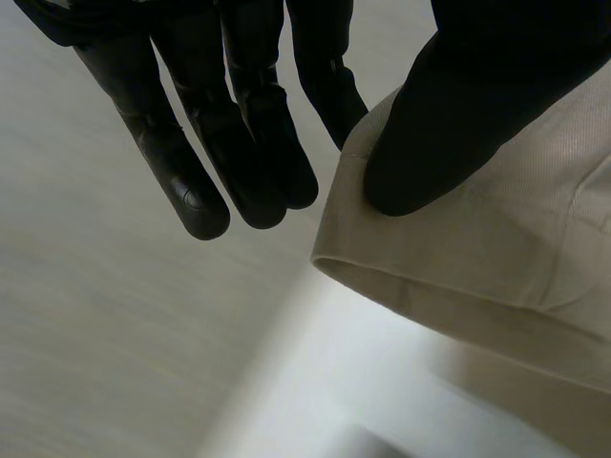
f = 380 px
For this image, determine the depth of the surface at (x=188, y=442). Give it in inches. 23.1 in
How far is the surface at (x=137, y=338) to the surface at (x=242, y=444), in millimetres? 219 mm
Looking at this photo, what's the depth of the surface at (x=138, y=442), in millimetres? 557 mm
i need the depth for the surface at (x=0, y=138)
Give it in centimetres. 49.6 cm
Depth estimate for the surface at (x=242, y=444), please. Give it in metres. 0.532 m
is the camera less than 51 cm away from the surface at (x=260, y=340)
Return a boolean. false
